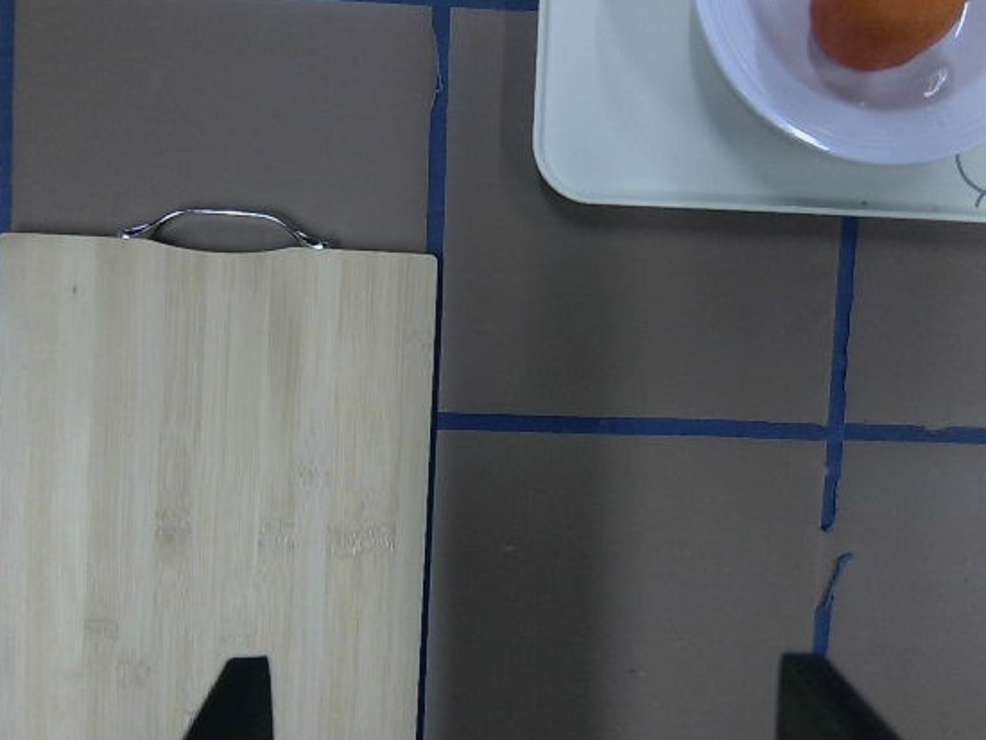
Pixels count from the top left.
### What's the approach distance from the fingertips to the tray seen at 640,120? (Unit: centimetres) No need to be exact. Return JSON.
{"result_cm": 33}

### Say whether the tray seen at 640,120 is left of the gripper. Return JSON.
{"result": false}

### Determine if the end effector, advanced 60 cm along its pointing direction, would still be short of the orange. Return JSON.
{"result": false}

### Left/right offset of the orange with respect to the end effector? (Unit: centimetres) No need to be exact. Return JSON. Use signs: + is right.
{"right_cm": 20}

